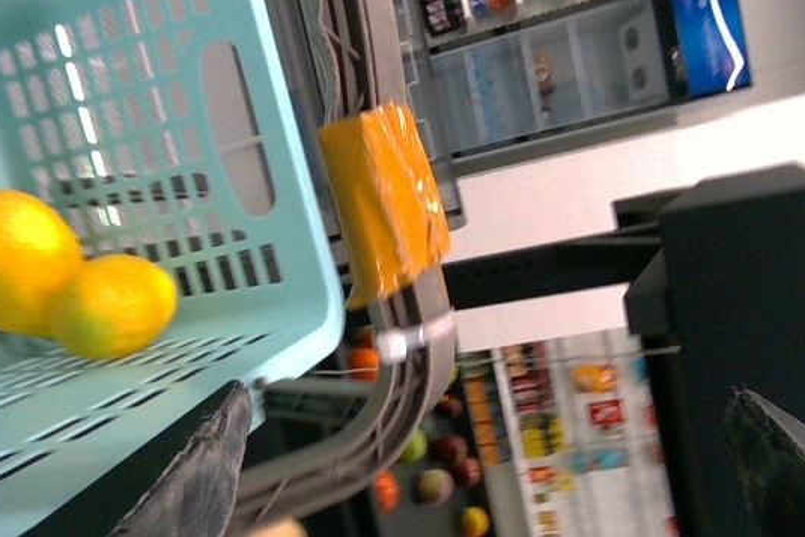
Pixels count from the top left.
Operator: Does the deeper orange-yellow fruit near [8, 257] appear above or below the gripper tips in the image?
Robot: Above
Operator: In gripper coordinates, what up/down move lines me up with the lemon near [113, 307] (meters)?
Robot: Down: 0.102 meters
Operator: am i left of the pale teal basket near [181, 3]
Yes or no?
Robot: No
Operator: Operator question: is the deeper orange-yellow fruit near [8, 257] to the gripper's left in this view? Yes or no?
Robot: Yes
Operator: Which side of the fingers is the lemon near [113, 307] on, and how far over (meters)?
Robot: Left: 0.180 meters
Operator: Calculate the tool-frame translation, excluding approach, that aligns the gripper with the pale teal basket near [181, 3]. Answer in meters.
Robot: Left: 0.159 meters; up: 0.035 meters
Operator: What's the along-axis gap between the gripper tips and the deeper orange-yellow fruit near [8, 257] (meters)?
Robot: ~0.195 meters
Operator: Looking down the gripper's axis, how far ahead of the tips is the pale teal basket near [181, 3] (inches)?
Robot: ~12.2 inches
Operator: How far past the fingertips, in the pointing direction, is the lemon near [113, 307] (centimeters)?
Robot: ~19.1 centimeters
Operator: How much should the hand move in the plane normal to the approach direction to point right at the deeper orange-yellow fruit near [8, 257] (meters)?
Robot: Left: 0.230 meters; down: 0.075 meters
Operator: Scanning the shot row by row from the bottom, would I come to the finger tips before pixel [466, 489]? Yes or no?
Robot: No
